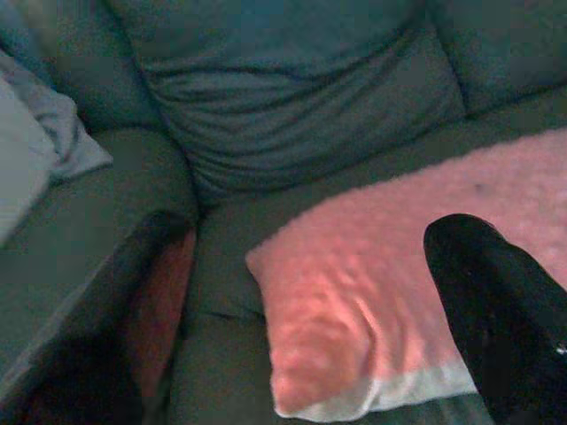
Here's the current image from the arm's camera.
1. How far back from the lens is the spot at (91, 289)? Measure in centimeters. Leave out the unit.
6.4
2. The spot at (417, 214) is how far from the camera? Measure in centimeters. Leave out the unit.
28.4
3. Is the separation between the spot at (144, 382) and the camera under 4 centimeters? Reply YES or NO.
NO
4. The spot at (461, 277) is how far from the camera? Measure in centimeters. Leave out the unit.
8.1
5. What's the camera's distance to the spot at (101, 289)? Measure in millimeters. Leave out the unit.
64
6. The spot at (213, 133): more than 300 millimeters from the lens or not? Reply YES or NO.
YES
